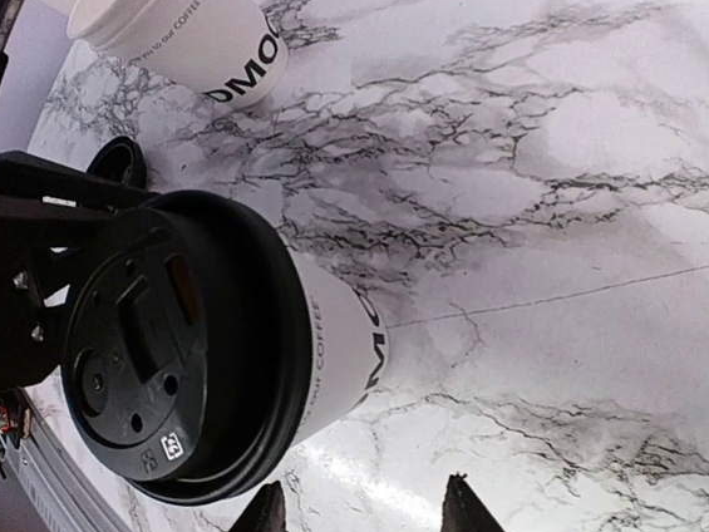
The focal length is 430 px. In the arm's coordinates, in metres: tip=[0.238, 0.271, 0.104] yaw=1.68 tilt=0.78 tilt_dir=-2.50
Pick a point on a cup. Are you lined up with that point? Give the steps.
Cup: at (206, 37)
Spot straight below the gripper: (459, 439)
Offset right in the image ≈ -0.102 m
Offset up in the image ≈ 0.204 m
Image right, in the arm's axes = (cos(yaw), sin(yaw)) = (cos(1.68), sin(1.68)) = (-0.109, 0.994)
Image up, in the arm's axes = (-sin(yaw), cos(yaw)) = (-0.994, -0.109)
Move = offset right × image right + offset up × image up = -0.102 × (-0.109, 0.994) + 0.204 × (-0.994, -0.109) = (-0.192, -0.124) m
New position = tip + move = (0.238, 0.271) + (-0.192, -0.124) = (0.046, 0.147) m
Length of the move = √((-0.192)² + (-0.124)²) = 0.229 m
Lined up (within 0.02 m)? 0.229 ≥ 0.02, so no
